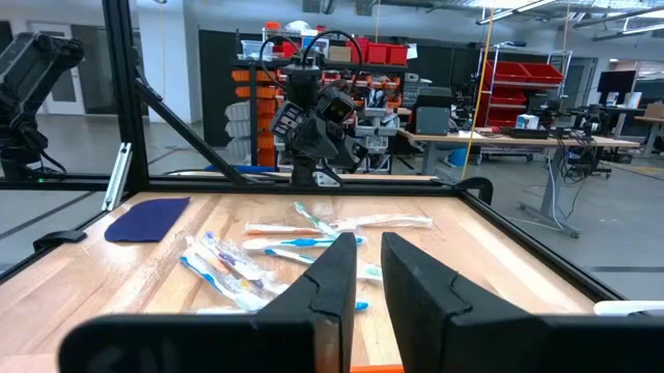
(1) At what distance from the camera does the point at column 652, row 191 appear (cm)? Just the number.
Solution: 395.1
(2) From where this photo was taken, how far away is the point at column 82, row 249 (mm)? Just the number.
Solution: 483
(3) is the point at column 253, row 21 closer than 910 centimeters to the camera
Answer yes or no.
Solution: Yes
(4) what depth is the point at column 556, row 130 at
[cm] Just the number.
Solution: 253.6
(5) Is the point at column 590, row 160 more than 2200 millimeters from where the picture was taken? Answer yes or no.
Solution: Yes
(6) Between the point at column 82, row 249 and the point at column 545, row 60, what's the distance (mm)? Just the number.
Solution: 5990
